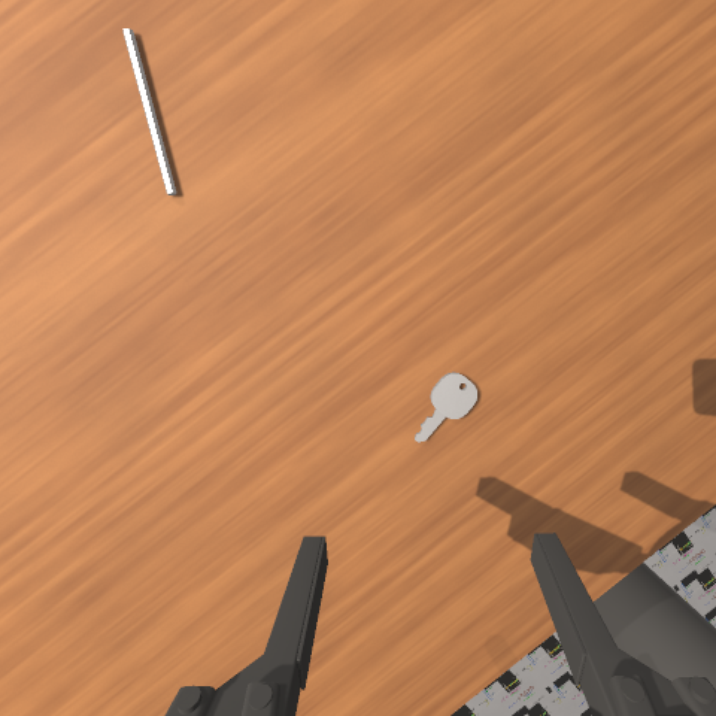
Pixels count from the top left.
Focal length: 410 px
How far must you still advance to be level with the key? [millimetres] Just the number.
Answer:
93
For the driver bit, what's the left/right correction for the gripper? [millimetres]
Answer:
116 left
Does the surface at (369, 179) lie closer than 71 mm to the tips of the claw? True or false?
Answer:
False
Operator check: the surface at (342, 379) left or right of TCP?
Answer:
left
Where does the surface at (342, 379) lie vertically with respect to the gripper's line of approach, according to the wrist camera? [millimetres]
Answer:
18 up
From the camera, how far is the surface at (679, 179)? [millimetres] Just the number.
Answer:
220
